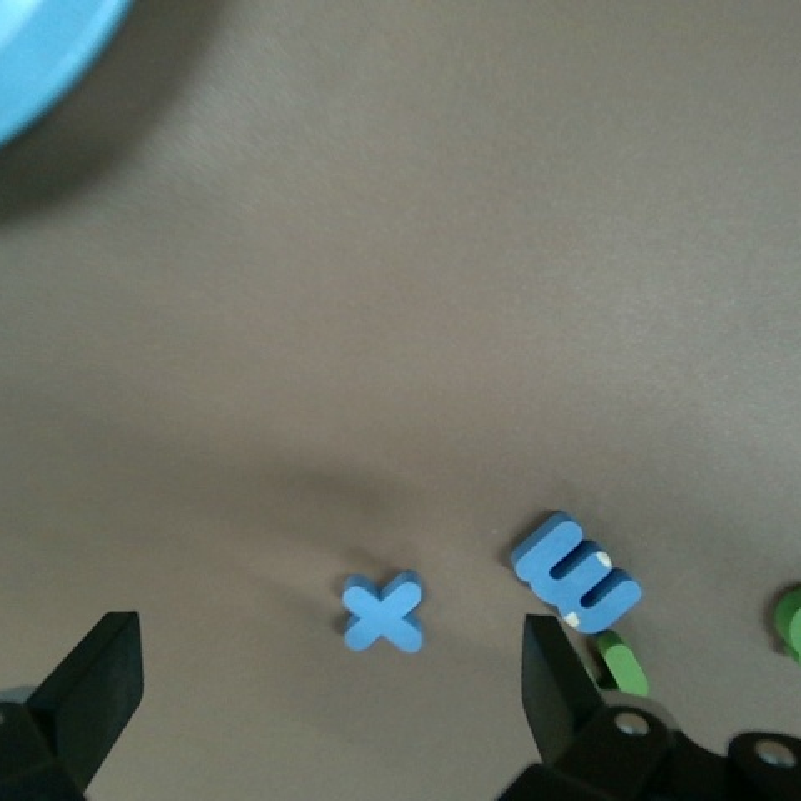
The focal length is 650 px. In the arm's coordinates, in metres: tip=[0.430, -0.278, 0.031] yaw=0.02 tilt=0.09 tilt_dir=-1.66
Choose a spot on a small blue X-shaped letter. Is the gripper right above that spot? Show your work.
Small blue X-shaped letter: pixel (379, 613)
Spot straight below the gripper: (340, 582)
Gap right in the image ~ 0.013 m
Gap up in the image ~ -0.008 m
Image right, in the arm's axes = (cos(yaw), sin(yaw)) = (cos(0.02), sin(0.02)) = (1.000, 0.020)
Image up, in the arm's axes = (-sin(yaw), cos(yaw)) = (-0.020, 1.000)
Move = gap right * image right + gap up * image up = 0.013 * (1.000, 0.020) + (-0.008) * (-0.020, 1.000) = (0.013, -0.008) m
Goal = tip + move = (0.430, -0.278) + (0.013, -0.008) = (0.443, -0.286) m
Length of the move = sqrt(0.013**2 + (-0.008)**2) = 0.015 m
Lined up (within 0.02 m)? 0.015 < 0.02, so yes
